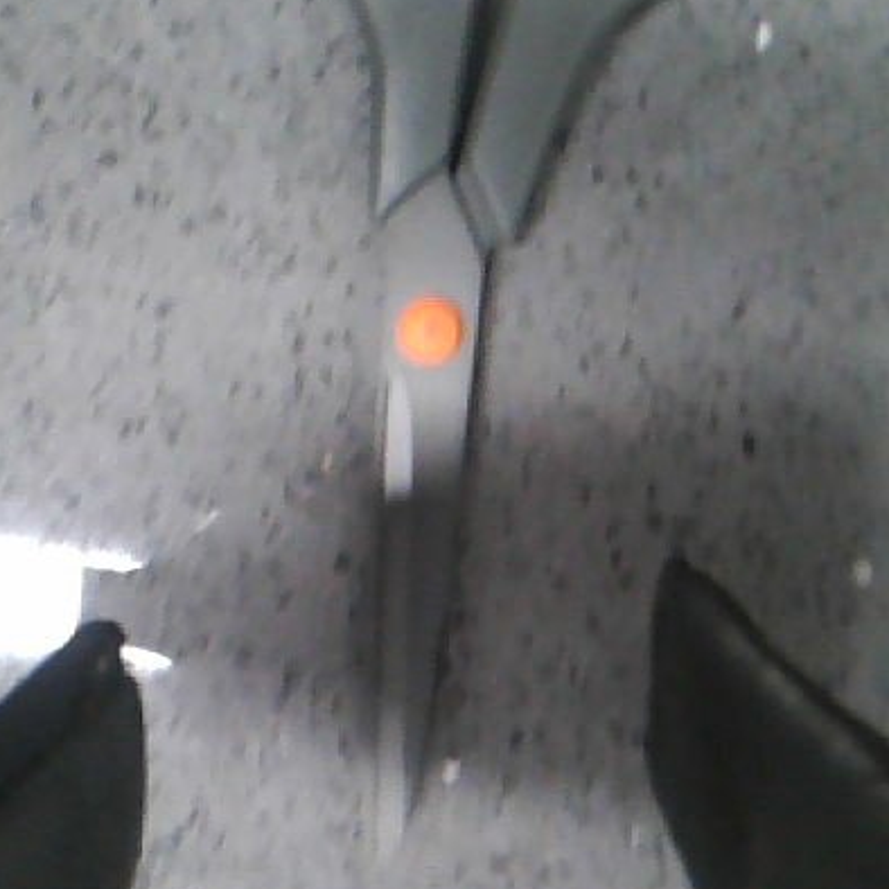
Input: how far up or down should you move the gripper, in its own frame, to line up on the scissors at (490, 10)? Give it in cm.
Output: 6.5 centimeters up
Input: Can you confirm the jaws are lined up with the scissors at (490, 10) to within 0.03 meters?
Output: Nope
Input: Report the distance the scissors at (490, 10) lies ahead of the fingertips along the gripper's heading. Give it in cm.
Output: 8.5 centimeters
